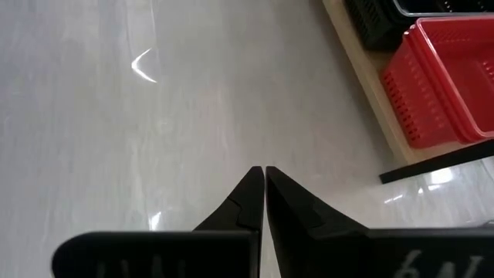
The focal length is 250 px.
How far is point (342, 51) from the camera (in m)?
0.345
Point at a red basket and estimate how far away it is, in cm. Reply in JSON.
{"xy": [438, 74], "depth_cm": 20.7}
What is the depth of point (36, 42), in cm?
27.2
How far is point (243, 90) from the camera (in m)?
0.295
